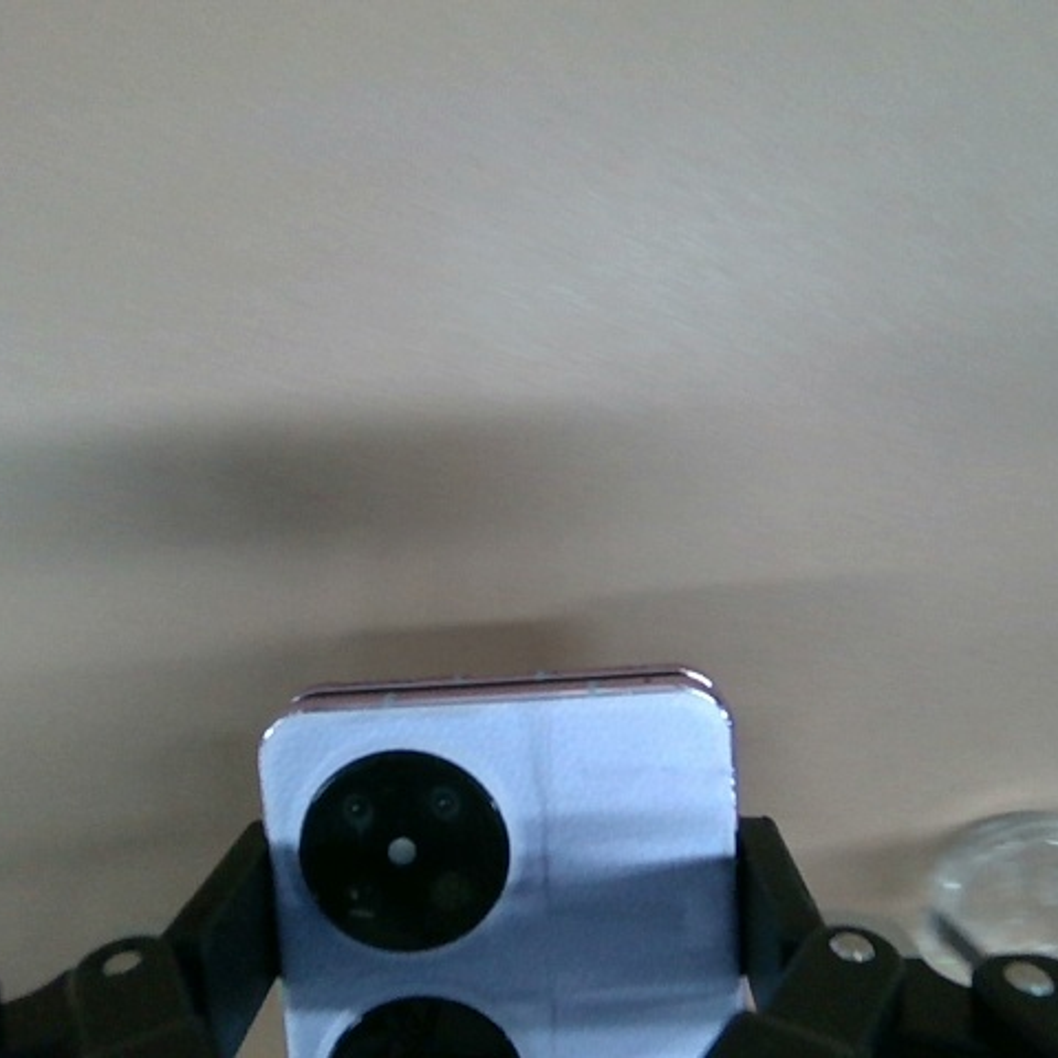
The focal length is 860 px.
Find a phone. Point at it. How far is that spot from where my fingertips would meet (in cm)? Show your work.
Where the fingertips would meet: pixel (513, 843), depth ~ 16.4 cm
Phone: pixel (501, 862), depth ~ 12.9 cm
Ahead = object depth - fingertip depth = 12.9 - 16.4 = -3.5 cm
Right of the fingertips ~ 0.1 cm
Down from the fingertips ~ -1.0 cm
Distance = sqrt(ahead**2 + right**2 + down**2) = sqrt((-3.5)**2 + 0.1**2 + (-1.0)**2) = 3.6 cm
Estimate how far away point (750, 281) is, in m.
0.191
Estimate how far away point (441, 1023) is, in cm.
13.0
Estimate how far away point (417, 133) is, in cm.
18.0
